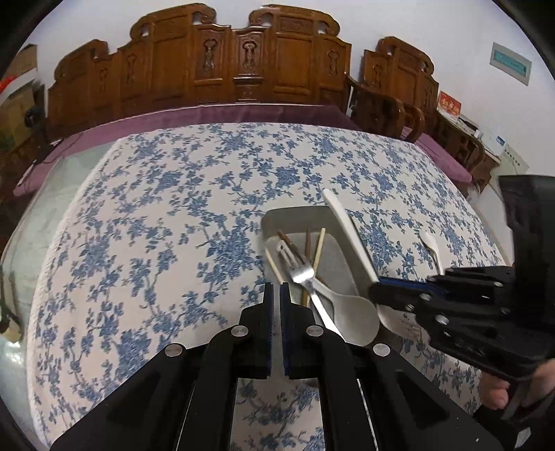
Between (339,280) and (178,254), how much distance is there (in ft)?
0.73

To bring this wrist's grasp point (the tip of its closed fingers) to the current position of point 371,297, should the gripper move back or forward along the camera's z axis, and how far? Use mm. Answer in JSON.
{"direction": "forward", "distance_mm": 23}

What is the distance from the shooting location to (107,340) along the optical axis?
17.9cm

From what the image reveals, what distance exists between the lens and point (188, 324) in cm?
21.7

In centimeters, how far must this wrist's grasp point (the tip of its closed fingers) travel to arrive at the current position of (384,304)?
8.5

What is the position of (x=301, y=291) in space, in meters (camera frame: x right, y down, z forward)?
(0.029, 0.067, 0.250)

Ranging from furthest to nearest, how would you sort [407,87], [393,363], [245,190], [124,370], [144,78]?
[407,87], [144,78], [245,190], [124,370], [393,363]

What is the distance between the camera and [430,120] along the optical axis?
3.757 ft

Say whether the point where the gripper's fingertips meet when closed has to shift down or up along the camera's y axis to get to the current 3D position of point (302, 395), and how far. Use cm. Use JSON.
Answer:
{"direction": "down", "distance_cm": 13.5}

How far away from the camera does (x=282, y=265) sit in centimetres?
27.6

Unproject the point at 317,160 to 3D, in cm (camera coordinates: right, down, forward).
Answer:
(9.2, -17.2, 45.6)

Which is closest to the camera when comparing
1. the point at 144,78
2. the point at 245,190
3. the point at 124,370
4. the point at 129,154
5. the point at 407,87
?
the point at 124,370

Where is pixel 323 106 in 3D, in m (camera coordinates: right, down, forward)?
(0.266, -0.749, 1.053)

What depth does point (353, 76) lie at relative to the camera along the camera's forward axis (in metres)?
1.03

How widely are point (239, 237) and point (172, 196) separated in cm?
15.2

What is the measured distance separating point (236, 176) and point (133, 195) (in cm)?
20.7

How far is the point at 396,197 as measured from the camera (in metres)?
0.41

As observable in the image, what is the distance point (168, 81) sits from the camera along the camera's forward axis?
0.85 metres

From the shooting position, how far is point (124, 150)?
433 millimetres

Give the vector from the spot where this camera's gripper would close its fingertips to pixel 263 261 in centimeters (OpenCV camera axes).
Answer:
(-1.8, -0.1, 15.0)

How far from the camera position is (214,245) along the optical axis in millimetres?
288

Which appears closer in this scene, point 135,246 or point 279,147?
point 135,246

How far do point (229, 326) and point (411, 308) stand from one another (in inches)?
7.35

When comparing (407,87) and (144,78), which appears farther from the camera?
(407,87)

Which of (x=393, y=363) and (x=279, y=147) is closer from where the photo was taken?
(x=393, y=363)

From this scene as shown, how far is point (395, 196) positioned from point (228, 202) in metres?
0.35

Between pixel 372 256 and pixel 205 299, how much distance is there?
0.25 metres
